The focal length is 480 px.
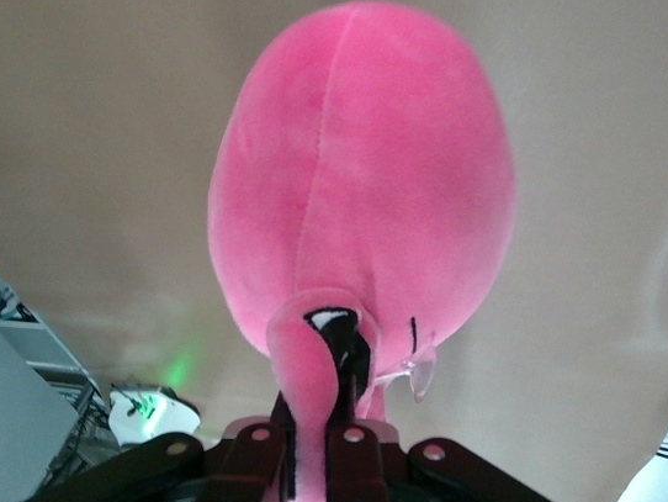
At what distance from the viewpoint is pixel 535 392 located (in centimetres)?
81.3

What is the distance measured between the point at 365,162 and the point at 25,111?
0.604m

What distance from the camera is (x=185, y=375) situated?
3.431ft

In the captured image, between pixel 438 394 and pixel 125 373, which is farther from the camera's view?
pixel 125 373

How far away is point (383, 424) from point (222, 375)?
0.931 m

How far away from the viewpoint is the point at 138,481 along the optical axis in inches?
4.05

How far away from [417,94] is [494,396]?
0.783 meters

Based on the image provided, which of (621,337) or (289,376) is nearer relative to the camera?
(289,376)

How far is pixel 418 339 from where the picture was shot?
0.186 metres

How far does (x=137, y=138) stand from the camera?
595mm

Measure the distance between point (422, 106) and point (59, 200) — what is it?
27.24 inches

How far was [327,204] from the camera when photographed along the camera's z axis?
0.166 metres

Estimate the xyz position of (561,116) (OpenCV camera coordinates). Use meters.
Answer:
(0.225, -0.133, 0.460)

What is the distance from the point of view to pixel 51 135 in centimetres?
62.2

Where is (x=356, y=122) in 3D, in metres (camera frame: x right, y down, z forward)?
(0.008, -0.047, 0.172)

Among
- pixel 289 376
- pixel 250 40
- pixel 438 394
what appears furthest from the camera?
pixel 438 394

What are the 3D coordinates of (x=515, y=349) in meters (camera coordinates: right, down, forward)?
(0.285, 0.154, 0.740)

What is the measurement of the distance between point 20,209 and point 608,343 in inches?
35.90

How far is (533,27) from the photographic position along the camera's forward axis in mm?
409

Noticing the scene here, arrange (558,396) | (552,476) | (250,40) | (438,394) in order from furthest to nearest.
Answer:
(552,476), (438,394), (558,396), (250,40)

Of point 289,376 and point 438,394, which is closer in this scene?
point 289,376

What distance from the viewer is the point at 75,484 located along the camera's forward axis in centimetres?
10.2

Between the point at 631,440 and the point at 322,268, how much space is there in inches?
37.65
